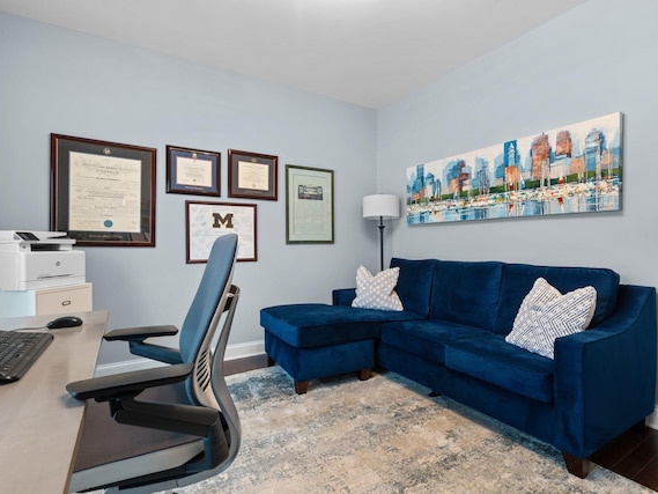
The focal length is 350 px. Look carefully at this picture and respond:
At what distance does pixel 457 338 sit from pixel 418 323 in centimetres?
42

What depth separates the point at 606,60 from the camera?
2.26 meters

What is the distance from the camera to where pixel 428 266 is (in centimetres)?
319

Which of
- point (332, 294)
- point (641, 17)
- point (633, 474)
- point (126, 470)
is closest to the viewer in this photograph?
point (126, 470)

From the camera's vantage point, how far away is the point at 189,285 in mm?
3066

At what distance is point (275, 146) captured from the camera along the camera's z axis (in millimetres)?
3480

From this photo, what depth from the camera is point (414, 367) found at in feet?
8.22

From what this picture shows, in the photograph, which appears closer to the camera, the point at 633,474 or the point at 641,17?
the point at 633,474

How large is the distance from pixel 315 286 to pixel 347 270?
1.46 feet

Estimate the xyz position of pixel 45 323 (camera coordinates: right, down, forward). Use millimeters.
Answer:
(-1109, 299, 1370)

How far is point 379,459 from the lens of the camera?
68.9 inches

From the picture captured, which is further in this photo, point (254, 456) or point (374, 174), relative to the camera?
point (374, 174)

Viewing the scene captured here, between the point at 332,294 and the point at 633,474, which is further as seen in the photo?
the point at 332,294

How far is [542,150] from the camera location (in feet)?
8.42

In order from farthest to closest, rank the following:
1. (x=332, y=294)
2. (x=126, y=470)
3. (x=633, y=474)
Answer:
(x=332, y=294) → (x=633, y=474) → (x=126, y=470)

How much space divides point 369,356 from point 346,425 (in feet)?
2.50

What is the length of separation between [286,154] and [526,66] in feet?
7.08

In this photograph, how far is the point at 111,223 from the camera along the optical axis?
273cm

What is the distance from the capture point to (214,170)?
3159 millimetres

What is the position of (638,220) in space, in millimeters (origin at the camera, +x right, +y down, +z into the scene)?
(1860, -160, 2133)

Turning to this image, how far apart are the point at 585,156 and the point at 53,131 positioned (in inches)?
146

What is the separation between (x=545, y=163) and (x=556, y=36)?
89 centimetres

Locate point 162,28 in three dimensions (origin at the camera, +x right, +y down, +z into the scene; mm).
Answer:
(-1228, -1611, 2589)
